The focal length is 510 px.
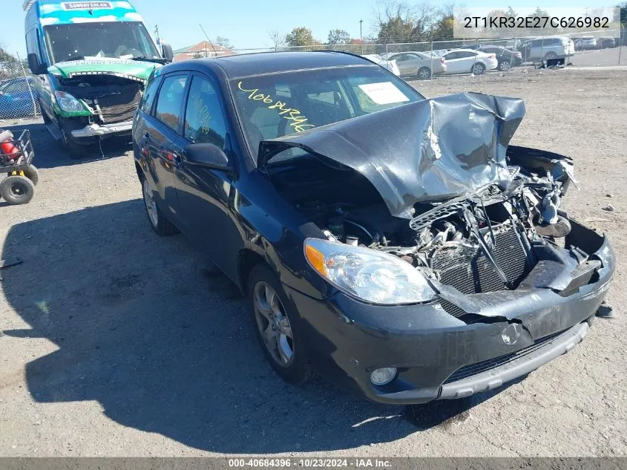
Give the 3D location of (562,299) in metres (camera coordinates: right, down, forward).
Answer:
(1.31, 0.34, 2.70)

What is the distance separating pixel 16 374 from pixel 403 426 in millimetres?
2723

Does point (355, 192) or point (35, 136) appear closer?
point (355, 192)

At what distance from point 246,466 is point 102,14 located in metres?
11.2

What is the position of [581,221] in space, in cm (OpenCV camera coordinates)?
(274, -14, 522)

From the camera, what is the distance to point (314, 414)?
3002 mm

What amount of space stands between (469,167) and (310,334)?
157 centimetres

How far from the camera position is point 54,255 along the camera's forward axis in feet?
18.6

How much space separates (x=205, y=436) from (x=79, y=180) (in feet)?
24.1

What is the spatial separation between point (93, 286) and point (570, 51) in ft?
96.0

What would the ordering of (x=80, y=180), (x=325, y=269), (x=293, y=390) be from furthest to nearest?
(x=80, y=180), (x=293, y=390), (x=325, y=269)

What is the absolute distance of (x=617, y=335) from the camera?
3465mm

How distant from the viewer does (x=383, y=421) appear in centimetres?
291

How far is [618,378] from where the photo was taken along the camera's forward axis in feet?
10.1

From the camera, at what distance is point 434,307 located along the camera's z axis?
2496mm

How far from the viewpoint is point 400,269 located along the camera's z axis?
2594 millimetres

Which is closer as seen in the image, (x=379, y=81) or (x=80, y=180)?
(x=379, y=81)

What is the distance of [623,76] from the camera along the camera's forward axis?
60.6ft

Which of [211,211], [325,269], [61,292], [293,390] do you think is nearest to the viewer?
[325,269]

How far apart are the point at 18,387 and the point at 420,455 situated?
8.89 feet

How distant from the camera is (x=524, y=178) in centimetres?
358

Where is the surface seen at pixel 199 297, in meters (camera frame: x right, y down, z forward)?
(-1.00, 0.55, 4.47)
